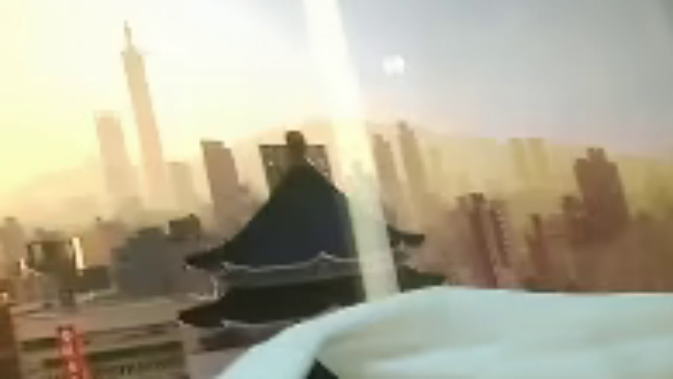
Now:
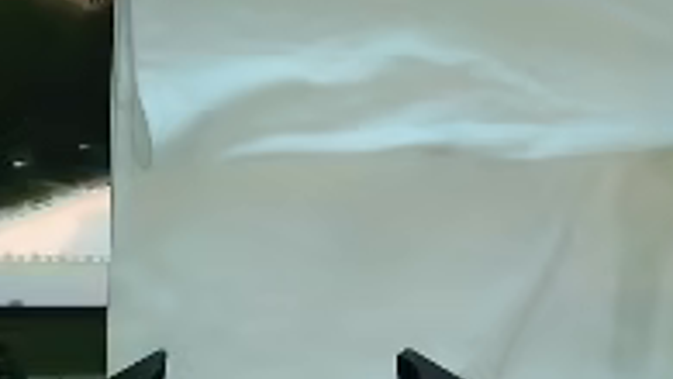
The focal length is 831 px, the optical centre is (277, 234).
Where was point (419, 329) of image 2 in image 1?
out of view
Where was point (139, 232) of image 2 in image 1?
out of view
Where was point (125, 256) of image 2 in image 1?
out of view
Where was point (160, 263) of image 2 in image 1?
out of view
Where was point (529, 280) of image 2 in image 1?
out of view
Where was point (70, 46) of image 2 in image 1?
out of view
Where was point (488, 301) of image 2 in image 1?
out of view
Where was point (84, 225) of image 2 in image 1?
out of view
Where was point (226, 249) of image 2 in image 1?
out of view
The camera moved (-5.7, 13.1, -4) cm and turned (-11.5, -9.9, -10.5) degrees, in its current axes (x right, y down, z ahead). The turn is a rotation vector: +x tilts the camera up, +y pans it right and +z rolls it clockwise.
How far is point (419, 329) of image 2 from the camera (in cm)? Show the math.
In image 1: out of view, so can't triangulate
Depth by eye: about 50.7 cm
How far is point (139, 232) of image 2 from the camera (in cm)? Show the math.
In image 1: out of view, so can't triangulate
Depth by eye: about 43.2 cm
